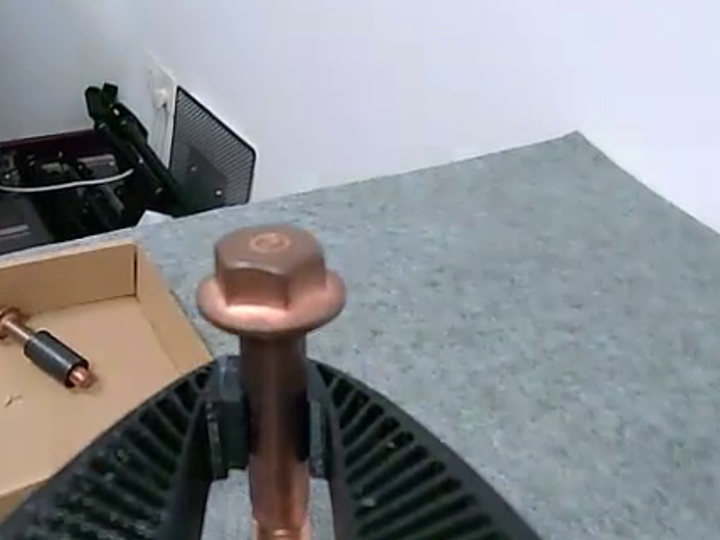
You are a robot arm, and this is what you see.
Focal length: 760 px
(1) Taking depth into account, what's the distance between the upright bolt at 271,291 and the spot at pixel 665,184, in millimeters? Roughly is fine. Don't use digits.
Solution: Six hundred thirteen millimetres
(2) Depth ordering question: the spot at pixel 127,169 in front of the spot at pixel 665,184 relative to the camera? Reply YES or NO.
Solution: NO
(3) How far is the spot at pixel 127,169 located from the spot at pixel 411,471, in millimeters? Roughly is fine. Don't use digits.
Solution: One thousand four hundred seventy millimetres
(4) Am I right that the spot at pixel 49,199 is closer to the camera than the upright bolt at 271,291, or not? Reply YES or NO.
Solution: NO
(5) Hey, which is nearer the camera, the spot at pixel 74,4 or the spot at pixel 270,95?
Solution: The spot at pixel 270,95
